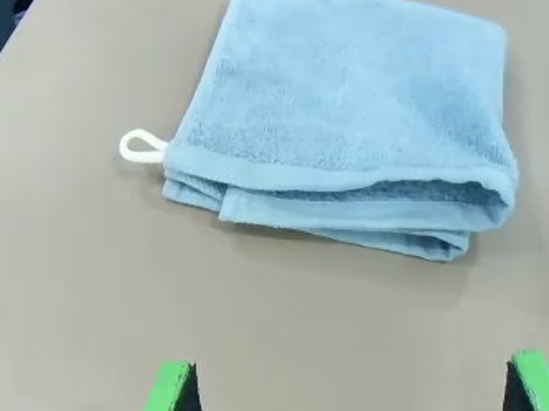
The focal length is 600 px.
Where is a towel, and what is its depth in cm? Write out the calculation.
Pixel: (343, 119)
Endpoints: (198, 88), (508, 146)
Size in pixels = √((508 - 198)² + (146 - 88)²) = 315 px
Real size ≈ 18.8 cm
Distance = focal length · real size / size in pixels = 600 · 18.8 / 315 = 35.8 cm
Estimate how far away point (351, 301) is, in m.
0.298
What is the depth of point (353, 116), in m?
0.357
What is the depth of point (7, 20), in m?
1.197
